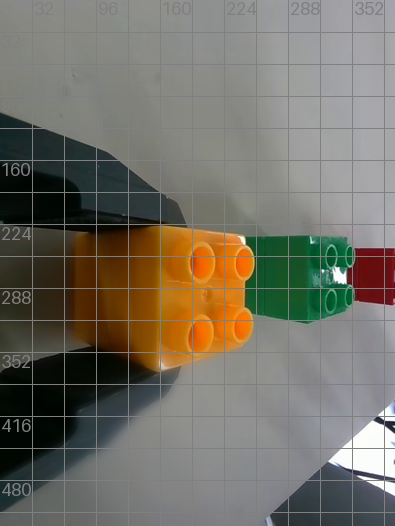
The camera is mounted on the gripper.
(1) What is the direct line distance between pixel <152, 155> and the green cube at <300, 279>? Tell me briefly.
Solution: roughly 6.8 centimetres
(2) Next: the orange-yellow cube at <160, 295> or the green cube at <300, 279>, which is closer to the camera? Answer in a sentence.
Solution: The orange-yellow cube is closer to the camera.
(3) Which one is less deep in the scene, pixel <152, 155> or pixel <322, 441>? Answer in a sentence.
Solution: Pixel <152, 155> is the nearer one.
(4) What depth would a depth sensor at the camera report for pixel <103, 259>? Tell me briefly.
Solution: 8.2 centimetres, roughly.
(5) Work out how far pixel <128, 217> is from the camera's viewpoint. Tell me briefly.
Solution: Maybe 6.7 centimetres.
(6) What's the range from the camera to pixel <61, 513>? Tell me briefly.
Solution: 9.1 centimetres, roughly.
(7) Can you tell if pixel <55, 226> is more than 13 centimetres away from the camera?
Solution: no
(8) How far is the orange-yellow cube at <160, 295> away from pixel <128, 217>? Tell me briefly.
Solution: Around 1.8 centimetres, point to point.
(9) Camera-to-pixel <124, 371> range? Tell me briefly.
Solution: Maybe 7.1 centimetres.
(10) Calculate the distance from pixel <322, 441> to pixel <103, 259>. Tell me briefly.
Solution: Around 20.0 centimetres.
